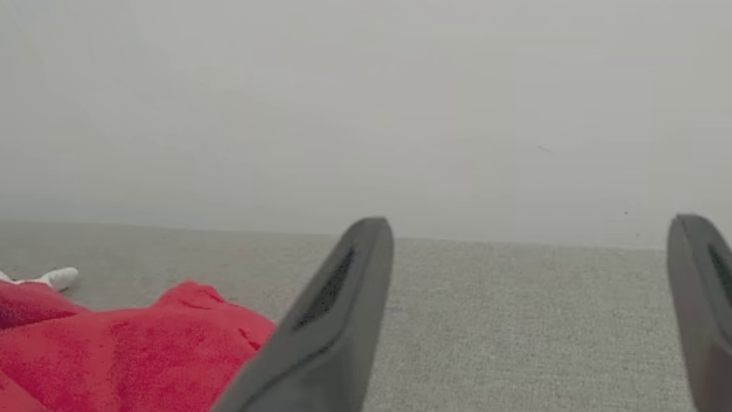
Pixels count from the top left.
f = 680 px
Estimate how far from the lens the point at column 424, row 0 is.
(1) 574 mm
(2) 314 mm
1
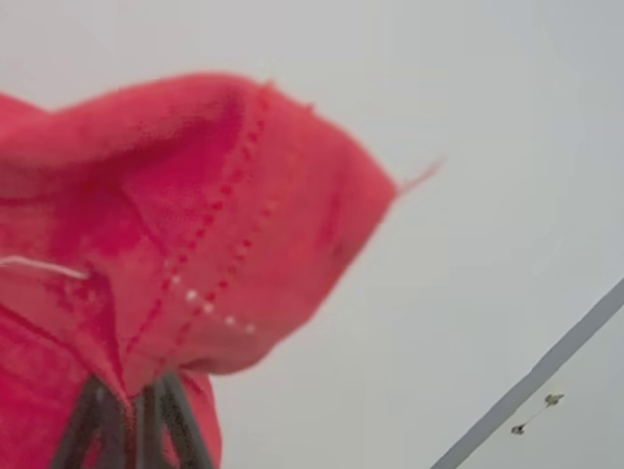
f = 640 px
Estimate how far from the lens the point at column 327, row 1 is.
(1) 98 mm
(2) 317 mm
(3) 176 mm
2
